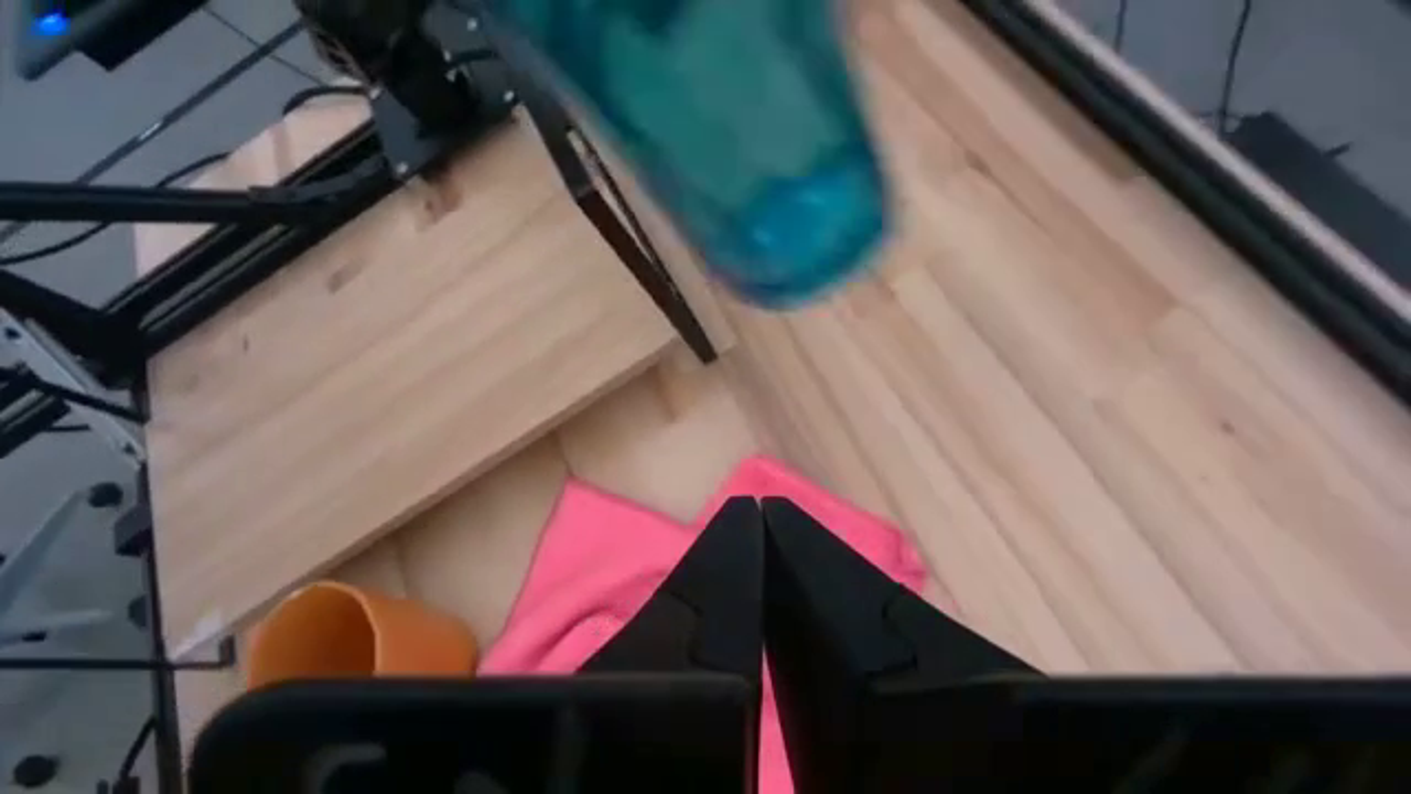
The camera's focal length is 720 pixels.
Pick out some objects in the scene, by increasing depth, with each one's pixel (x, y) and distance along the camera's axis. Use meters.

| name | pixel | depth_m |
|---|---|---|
| orange cup | [322, 629] | 0.398 |
| pink cloth | [598, 559] | 0.418 |
| wooden shelf | [475, 309] | 0.480 |

